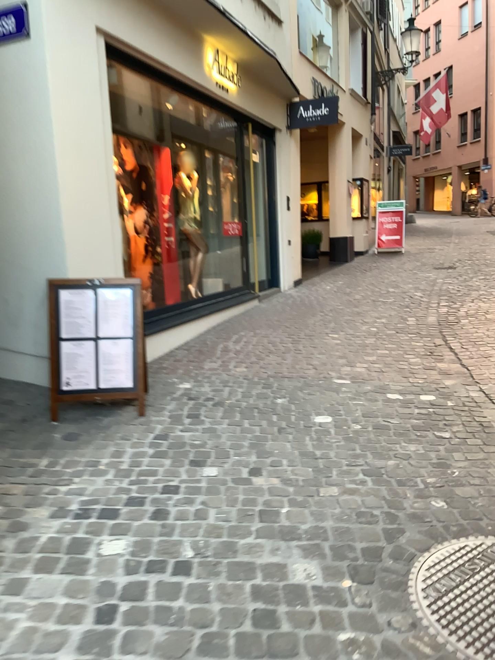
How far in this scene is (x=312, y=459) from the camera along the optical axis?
2768 millimetres

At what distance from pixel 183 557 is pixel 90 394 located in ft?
5.07

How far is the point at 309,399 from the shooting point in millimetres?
3602

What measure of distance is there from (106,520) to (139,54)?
3.73 metres

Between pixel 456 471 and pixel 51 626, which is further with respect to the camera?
pixel 456 471

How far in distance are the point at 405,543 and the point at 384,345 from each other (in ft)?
9.53

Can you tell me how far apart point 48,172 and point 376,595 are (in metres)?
3.06

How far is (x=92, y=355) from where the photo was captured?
334cm

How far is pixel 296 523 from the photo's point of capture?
221 centimetres

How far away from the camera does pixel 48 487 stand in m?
2.47

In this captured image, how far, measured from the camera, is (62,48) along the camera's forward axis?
3.58 meters

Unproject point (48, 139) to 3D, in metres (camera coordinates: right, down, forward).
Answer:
(-1.26, -1.17, 3.52)

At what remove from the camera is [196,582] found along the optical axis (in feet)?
6.15

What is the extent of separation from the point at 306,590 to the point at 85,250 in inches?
111

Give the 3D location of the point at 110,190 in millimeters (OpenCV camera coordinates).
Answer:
(-994, -968, 4039)

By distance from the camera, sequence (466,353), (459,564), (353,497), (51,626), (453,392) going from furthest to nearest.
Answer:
(466,353)
(453,392)
(353,497)
(459,564)
(51,626)

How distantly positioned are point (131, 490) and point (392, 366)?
248 cm

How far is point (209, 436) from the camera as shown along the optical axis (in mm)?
3064

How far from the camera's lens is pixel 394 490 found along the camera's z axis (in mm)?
2455

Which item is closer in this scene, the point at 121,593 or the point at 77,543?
the point at 121,593

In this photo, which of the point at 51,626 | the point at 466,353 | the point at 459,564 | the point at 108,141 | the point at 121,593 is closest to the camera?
the point at 51,626

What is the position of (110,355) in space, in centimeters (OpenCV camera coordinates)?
(-83, 20, 335)
